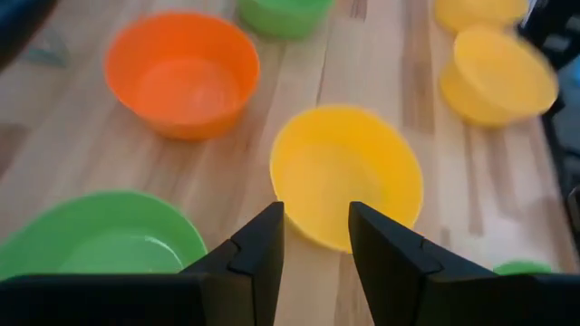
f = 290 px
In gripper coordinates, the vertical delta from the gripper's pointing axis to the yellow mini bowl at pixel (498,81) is three centimetres up.
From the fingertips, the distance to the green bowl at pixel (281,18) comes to twenty-six centimetres.
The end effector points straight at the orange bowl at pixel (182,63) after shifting twelve centimetres to the left and five centimetres up.
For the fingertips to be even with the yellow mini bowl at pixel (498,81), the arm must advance twenty-seven centimetres.
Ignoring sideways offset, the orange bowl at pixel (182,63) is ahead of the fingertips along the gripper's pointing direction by twenty-one centimetres.
